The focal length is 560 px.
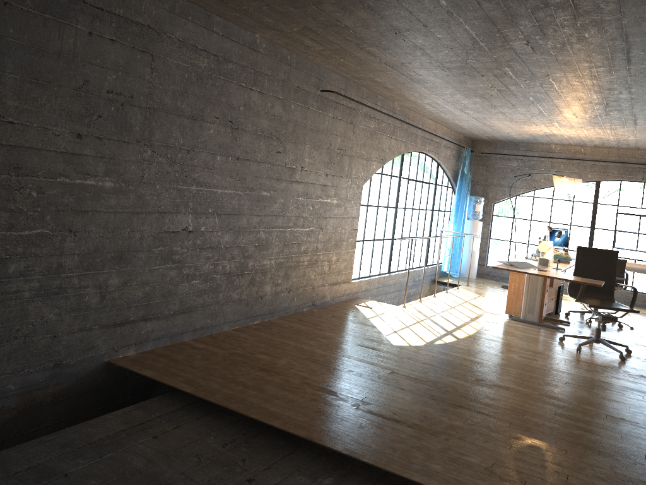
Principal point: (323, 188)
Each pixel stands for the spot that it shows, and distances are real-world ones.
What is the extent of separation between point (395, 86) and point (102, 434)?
4.56 meters

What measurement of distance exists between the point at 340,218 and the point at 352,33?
8.29 feet

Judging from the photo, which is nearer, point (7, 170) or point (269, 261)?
point (7, 170)

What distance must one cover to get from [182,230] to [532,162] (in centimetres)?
748

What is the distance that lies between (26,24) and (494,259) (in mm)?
24250

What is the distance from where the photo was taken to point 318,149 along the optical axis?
5.73 meters

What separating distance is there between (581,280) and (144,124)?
13.3ft

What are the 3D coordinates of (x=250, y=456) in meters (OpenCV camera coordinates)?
(-0.37, 1.35, 2.81)

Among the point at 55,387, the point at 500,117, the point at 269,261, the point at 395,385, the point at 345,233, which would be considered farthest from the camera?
the point at 500,117

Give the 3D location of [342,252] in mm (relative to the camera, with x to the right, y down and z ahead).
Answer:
(222, 736, 6419)

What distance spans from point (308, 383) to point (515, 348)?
2.50 metres

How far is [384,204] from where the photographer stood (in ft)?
106

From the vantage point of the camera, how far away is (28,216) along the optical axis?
312 centimetres

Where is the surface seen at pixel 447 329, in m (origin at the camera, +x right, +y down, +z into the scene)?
(1.28, 1.46, 5.74)

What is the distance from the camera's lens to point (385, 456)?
280cm

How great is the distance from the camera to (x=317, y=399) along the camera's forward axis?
136 inches

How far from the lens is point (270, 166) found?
5.04m

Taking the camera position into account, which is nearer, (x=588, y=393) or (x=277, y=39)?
(x=588, y=393)

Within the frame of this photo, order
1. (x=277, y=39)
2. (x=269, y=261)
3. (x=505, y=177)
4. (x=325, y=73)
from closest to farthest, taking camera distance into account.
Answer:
(x=277, y=39), (x=269, y=261), (x=325, y=73), (x=505, y=177)

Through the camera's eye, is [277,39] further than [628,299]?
No

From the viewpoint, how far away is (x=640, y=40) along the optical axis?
12.0 feet

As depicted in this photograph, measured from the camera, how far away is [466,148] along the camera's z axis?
31.8ft

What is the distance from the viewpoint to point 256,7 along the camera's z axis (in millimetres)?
3935
